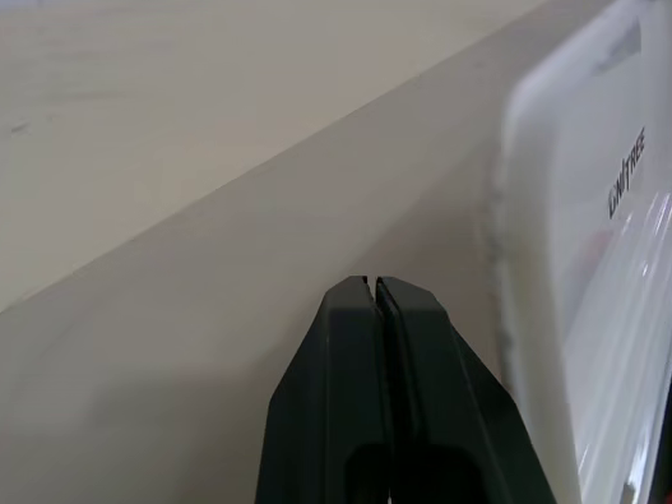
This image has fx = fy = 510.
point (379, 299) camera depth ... 84 mm.
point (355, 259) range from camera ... 172 mm.
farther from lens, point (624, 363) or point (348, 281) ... Point (624, 363).
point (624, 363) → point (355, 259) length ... 85 mm.
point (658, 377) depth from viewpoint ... 133 mm.
